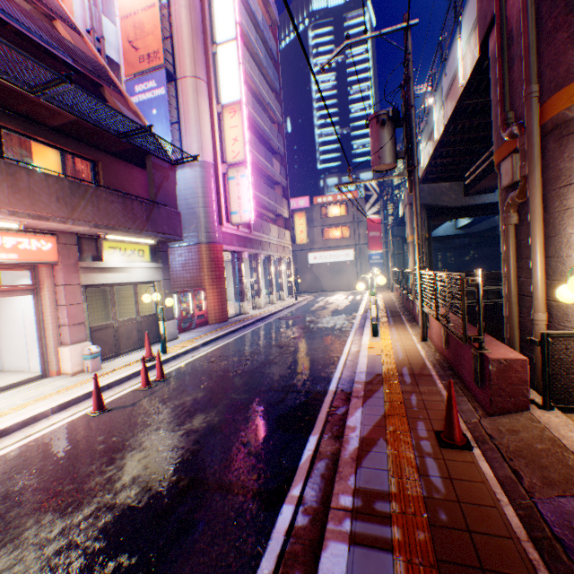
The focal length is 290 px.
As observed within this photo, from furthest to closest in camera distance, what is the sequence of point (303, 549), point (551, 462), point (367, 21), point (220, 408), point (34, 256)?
point (367, 21) → point (34, 256) → point (220, 408) → point (551, 462) → point (303, 549)

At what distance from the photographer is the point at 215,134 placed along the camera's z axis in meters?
16.2

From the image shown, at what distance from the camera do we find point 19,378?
8492mm

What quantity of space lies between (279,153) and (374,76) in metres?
49.0

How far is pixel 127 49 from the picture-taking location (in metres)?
15.5

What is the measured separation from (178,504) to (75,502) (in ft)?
4.50

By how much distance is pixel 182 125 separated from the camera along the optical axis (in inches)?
623

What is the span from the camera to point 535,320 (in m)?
5.18

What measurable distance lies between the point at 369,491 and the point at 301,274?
37462 millimetres

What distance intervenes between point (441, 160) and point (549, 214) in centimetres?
1676

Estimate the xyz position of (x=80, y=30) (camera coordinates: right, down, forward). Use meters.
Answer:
(-9.17, -11.35, 12.73)

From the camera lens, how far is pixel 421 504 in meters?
2.94

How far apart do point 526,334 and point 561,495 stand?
4327mm

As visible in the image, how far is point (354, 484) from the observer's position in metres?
3.29

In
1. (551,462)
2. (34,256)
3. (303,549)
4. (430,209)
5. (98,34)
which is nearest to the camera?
(303,549)

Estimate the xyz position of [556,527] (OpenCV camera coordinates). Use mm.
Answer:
(2362, 2111, 2516)

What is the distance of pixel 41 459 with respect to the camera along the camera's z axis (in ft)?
15.1

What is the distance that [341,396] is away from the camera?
239 inches

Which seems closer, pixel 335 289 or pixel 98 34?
pixel 98 34

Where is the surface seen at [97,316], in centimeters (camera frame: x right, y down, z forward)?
(-823, 126, 1245)

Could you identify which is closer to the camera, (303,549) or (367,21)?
(303,549)

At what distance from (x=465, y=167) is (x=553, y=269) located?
19.0 meters

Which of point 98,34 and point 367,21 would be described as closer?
point 98,34
